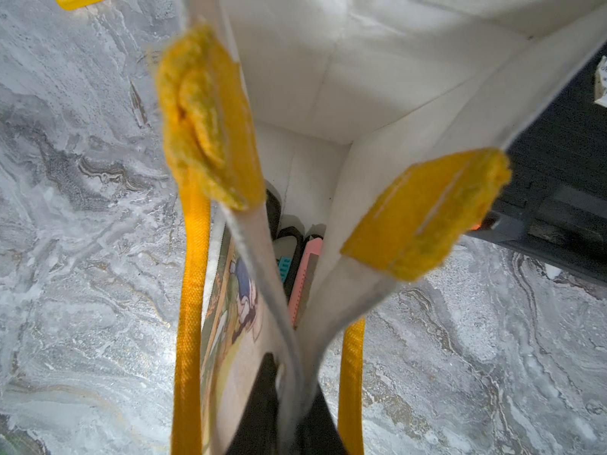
> Estimate the distance between the camera and the surface at 176,219. In inches, please.
11.2 inches
> How far away does the surface at 414,366 sit from the point where this was shot, in inches?
12.2 inches
> Depth-wise, which is further back, the surface at 522,387 or the surface at 17,217?
the surface at 522,387
> What distance is the surface at 7,394 from the camera at, in inches?
10.3 inches
> Depth to the surface at 574,270, please. In inches, please.
11.3 inches
